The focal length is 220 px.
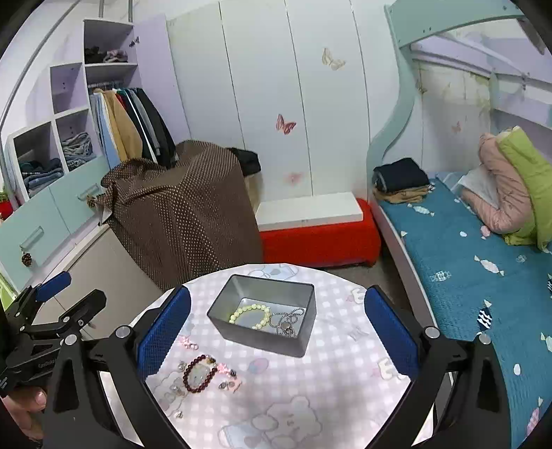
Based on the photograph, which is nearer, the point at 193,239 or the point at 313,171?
the point at 193,239

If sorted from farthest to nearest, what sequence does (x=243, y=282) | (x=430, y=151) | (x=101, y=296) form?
(x=430, y=151) > (x=243, y=282) > (x=101, y=296)

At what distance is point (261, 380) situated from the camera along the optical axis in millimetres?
252

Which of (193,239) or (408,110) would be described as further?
(408,110)

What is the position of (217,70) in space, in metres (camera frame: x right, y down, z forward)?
(-0.358, -0.945, 1.051)

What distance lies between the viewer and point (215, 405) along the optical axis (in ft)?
0.720

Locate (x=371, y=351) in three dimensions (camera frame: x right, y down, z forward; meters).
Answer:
(0.140, 0.185, 0.255)

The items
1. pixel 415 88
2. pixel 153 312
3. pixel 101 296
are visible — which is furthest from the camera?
pixel 415 88

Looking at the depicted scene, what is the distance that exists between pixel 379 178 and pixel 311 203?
45.7 cm

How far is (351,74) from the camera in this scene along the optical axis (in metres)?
0.997

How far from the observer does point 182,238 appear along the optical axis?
726mm

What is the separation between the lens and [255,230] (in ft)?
3.796

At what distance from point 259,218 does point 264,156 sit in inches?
15.75

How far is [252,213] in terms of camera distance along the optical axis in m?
1.139

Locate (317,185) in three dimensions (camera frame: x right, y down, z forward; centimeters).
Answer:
(27.7, -26.0, 141.0)

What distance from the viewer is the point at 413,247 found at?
0.784m

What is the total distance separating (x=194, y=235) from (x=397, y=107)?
1.317m

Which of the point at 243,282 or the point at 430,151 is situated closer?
the point at 243,282

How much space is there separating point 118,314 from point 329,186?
1.430 meters

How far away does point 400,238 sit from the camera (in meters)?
0.881

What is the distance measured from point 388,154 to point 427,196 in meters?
0.370

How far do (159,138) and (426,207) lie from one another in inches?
62.52

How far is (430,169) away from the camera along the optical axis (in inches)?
47.51
